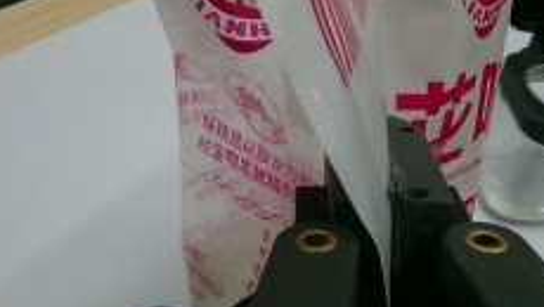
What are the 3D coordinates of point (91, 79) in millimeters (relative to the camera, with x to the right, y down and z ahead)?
(-133, -56, 395)

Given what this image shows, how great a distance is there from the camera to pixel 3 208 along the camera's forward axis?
0.307m

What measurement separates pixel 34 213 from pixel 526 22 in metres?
0.313

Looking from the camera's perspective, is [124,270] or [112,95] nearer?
[124,270]

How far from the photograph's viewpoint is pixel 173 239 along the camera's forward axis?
0.970 feet

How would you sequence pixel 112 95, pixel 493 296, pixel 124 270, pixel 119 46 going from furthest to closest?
pixel 119 46
pixel 112 95
pixel 124 270
pixel 493 296

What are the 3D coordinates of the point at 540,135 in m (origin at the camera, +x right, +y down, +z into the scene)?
(0.143, -0.009, 0.259)

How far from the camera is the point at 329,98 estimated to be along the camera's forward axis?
74mm

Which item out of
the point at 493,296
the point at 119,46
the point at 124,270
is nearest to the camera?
the point at 493,296

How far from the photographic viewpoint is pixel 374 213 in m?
0.080

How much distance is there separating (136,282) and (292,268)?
0.226 meters

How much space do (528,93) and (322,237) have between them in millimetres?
245

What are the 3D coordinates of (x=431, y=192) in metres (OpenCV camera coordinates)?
(0.026, 0.006, 0.081)

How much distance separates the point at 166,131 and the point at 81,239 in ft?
0.310

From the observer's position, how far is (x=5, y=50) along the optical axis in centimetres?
43.9

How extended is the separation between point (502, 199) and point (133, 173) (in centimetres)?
23.4

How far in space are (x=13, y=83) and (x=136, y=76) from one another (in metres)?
0.085

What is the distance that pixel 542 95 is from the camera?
0.284 meters

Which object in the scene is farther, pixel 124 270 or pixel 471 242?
pixel 124 270

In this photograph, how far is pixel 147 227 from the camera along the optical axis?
30.0cm

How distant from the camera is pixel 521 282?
0.203ft

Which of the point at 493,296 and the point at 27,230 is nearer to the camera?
the point at 493,296

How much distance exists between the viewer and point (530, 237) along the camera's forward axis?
0.306 meters
